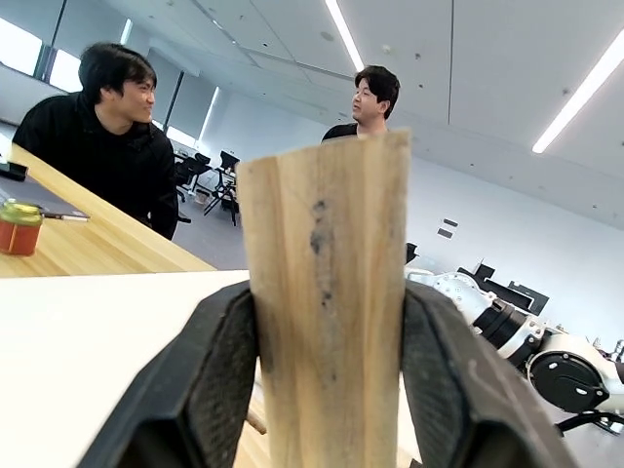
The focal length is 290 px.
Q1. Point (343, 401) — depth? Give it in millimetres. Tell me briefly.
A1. 82 mm from the camera.

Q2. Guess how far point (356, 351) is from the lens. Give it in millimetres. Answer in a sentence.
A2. It's roughly 79 mm from the lens.

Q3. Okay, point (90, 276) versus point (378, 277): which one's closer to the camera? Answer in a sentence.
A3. Point (378, 277) is closer.

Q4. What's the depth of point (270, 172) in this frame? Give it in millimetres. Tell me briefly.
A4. Roughly 75 mm from the viewpoint.

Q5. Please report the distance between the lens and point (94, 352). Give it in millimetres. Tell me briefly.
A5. Maybe 306 mm.

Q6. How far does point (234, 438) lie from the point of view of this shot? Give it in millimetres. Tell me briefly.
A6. Approximately 72 mm.

